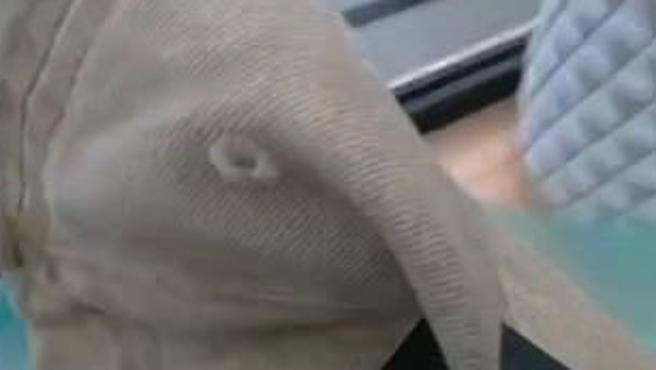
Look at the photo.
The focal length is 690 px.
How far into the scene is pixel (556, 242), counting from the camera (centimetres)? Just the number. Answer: 28.5
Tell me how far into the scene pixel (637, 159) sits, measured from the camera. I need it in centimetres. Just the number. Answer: 23.4
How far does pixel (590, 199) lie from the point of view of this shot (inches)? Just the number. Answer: 10.4
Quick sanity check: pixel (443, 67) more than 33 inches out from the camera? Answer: No.
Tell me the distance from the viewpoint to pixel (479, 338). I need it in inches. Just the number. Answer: 3.3
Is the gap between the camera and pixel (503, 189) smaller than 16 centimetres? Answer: No.
